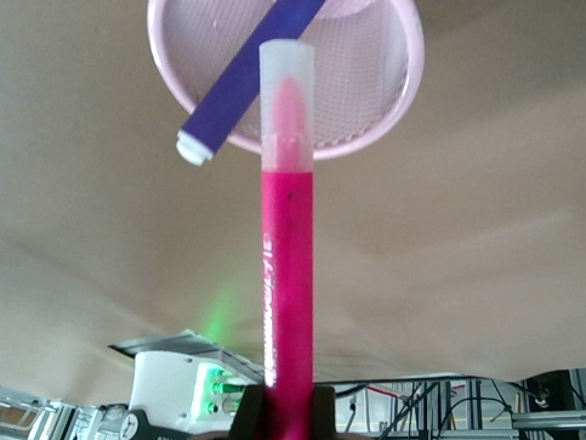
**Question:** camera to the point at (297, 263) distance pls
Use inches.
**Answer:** 5 in.

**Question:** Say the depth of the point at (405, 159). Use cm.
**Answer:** Maybe 32 cm.

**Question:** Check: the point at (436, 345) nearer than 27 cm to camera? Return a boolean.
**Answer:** False

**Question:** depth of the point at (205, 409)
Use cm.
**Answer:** I'd estimate 69 cm.

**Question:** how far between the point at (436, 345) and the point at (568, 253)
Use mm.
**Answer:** I'd say 234 mm.

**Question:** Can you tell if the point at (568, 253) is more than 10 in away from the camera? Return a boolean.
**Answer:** True

